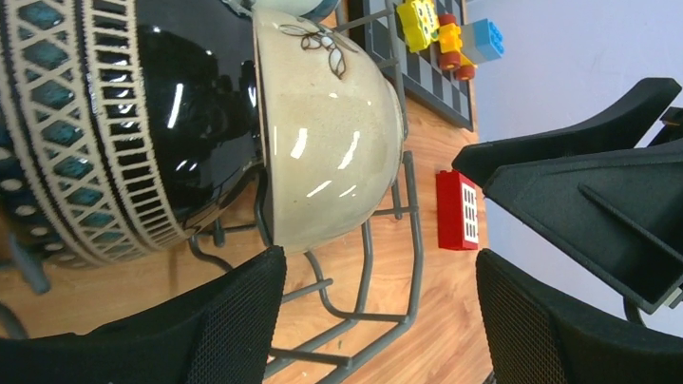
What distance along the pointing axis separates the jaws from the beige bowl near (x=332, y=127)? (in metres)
Close to 0.041 metres.
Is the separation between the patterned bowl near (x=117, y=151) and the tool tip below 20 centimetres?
Yes.
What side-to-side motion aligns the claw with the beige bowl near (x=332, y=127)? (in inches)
Estimate: 0.7 inches left.
